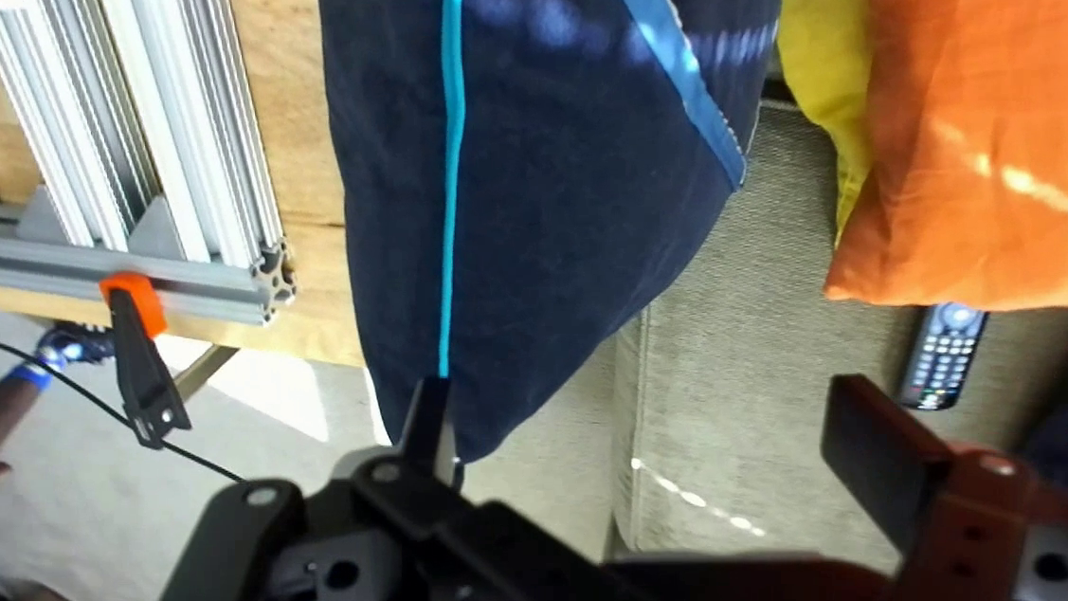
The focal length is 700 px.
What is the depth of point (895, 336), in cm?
60.8
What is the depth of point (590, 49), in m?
0.252
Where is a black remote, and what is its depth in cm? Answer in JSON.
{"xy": [951, 327], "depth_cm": 57.2}
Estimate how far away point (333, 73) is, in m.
0.284
